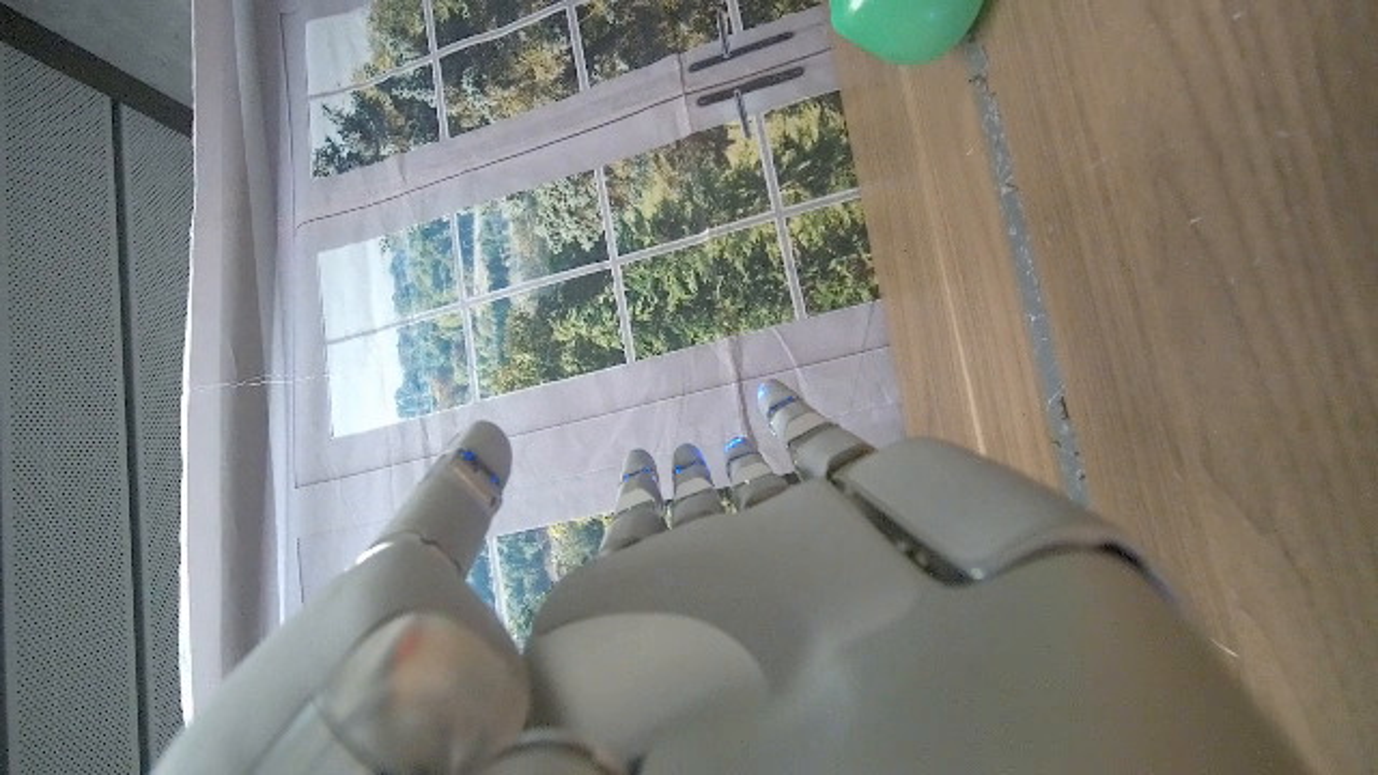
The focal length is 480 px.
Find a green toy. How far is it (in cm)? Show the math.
Position in the image: (907, 31)
Edge pixels: (838, 32), (965, 32)
Size in pixels = 965 - 838 = 127 px
True size: about 6.3 cm
Distance from the camera = focal length * true size / size in pixels = 480 * 6.3 / 127 = 23.8 cm
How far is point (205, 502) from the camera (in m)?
0.593
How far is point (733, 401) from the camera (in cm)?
53.2
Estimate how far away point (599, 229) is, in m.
0.580
